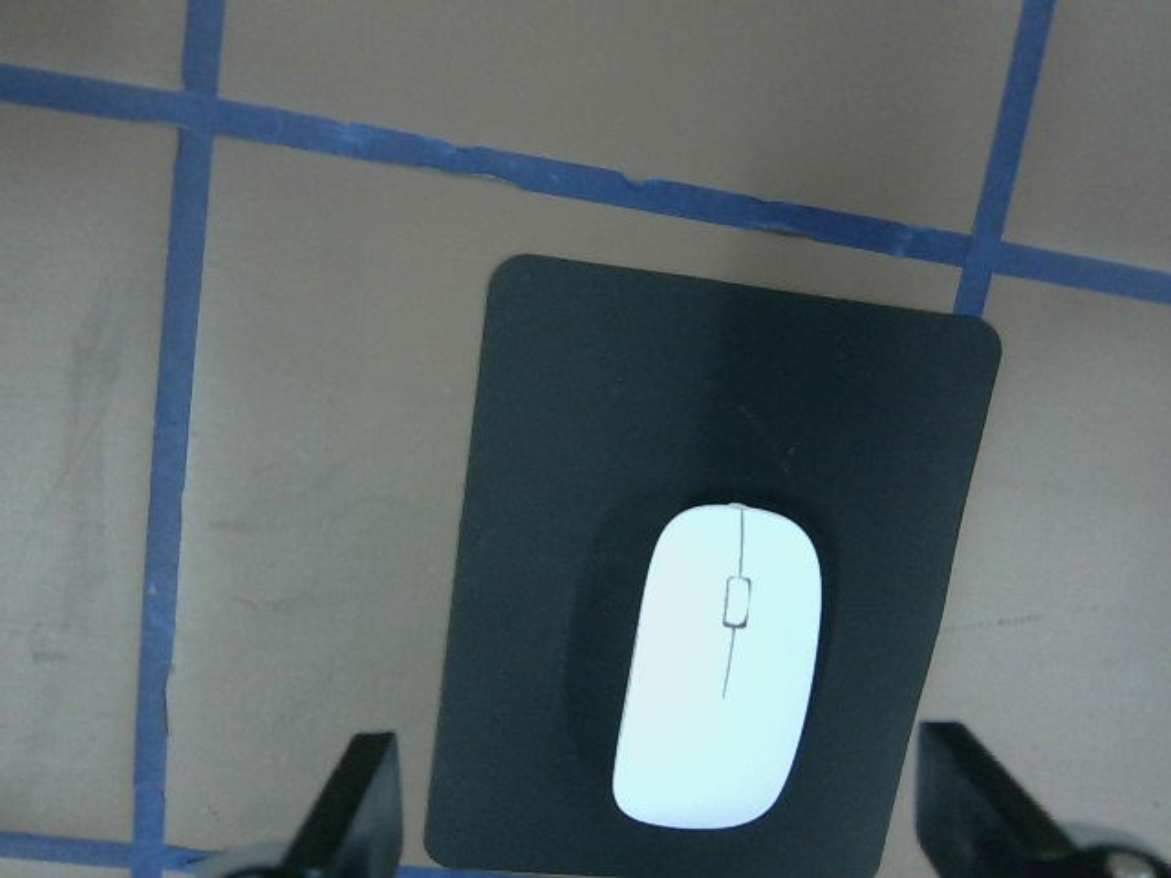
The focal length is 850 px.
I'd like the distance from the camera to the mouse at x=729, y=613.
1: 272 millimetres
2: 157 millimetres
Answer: 1
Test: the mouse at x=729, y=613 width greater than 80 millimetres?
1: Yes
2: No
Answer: 2
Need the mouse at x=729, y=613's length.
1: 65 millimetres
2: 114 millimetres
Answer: 2
